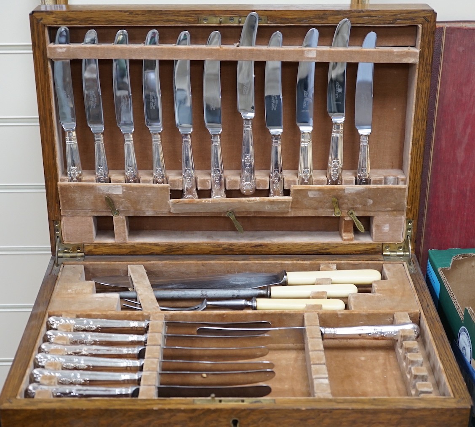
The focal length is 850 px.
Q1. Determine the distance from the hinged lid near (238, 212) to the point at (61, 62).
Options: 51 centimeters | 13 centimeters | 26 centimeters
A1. 26 centimeters

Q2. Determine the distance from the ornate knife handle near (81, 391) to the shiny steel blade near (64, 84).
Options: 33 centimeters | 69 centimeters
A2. 33 centimeters

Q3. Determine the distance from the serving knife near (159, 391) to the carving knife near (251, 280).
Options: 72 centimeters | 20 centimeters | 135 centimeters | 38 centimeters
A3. 20 centimeters

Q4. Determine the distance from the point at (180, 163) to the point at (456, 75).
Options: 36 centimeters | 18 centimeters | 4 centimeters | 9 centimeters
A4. 36 centimeters

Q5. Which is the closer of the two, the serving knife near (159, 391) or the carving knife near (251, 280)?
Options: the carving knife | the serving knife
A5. the serving knife

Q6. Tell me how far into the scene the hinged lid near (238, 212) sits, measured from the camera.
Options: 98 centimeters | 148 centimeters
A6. 98 centimeters

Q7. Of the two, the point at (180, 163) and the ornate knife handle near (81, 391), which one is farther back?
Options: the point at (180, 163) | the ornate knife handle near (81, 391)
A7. the point at (180, 163)

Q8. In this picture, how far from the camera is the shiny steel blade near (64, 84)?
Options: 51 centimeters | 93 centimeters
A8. 93 centimeters

